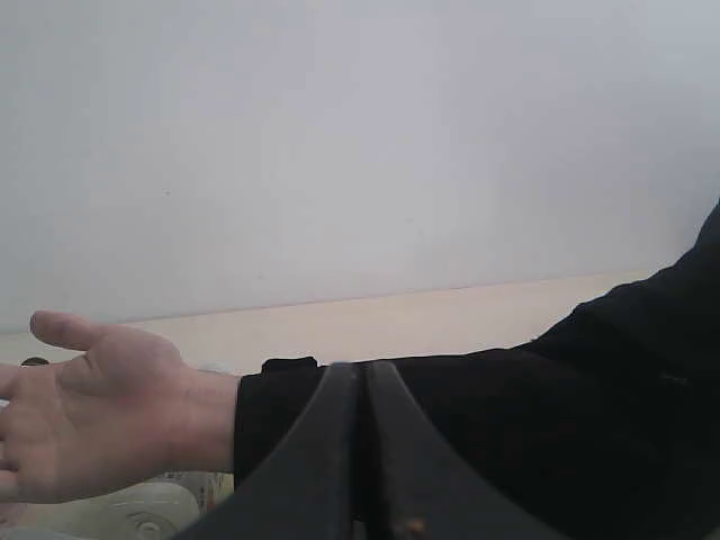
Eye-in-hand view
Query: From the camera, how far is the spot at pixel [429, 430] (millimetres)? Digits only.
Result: 88
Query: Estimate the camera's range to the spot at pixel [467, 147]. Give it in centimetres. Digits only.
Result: 66.4
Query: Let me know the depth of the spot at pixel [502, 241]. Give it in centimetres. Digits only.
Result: 71.3
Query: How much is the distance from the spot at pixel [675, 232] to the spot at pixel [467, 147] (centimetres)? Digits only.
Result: 30.3
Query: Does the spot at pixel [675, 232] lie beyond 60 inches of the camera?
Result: no
